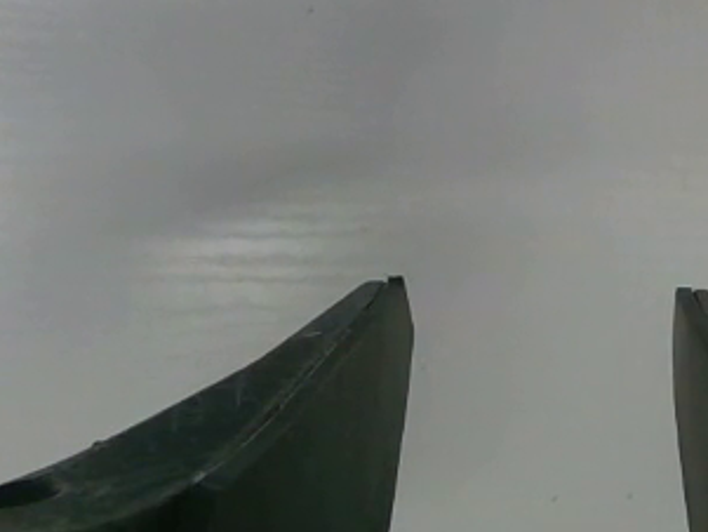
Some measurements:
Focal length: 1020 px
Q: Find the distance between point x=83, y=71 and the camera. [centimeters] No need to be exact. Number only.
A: 23
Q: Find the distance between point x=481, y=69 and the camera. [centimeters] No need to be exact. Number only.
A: 24
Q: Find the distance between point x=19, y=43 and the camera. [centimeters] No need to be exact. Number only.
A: 22
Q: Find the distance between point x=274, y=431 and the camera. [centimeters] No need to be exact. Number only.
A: 9
